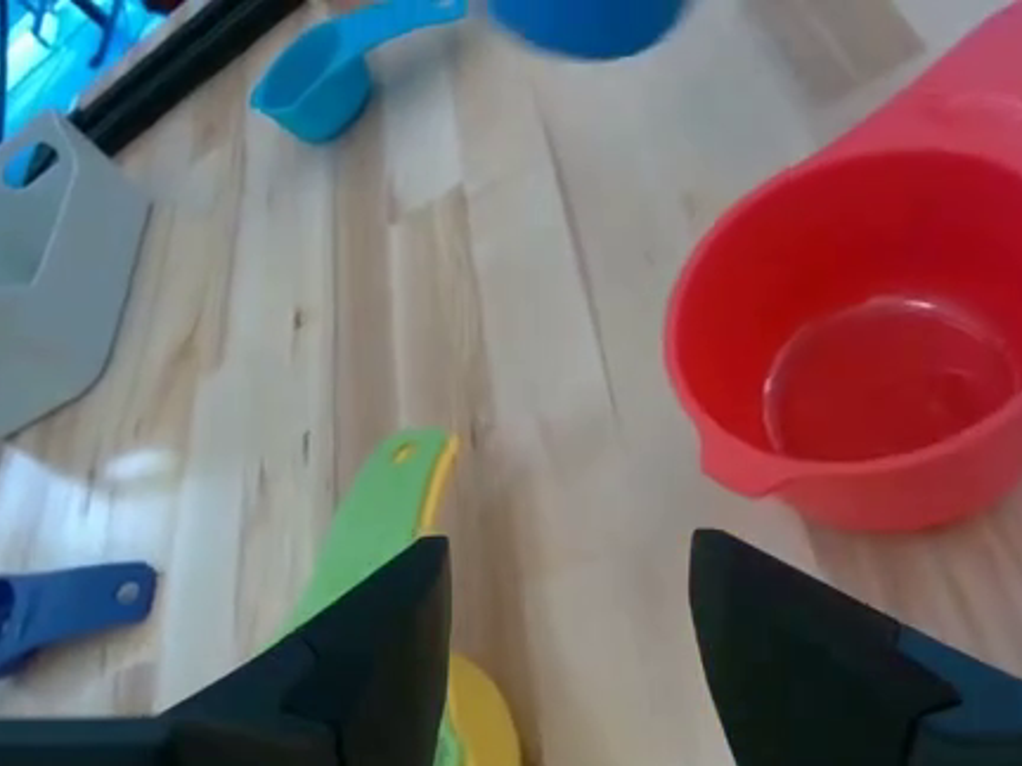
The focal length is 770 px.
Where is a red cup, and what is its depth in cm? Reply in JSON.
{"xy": [888, 355], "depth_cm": 20.9}
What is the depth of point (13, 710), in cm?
36.6
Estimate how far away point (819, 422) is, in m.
0.212
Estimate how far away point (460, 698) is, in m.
0.199
